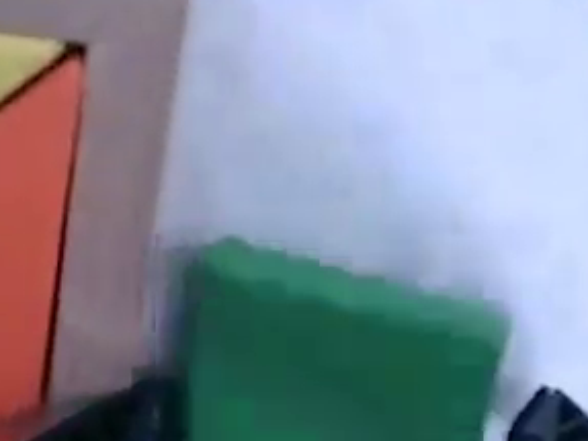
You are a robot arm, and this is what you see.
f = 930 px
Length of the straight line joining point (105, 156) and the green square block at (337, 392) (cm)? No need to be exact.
4 centimetres
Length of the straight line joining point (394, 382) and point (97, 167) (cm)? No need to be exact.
5 centimetres
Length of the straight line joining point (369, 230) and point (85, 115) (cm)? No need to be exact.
4 centimetres
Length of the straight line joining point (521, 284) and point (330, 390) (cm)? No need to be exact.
3 centimetres
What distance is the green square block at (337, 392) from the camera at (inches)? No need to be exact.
5 inches
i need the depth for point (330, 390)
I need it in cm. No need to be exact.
12 centimetres
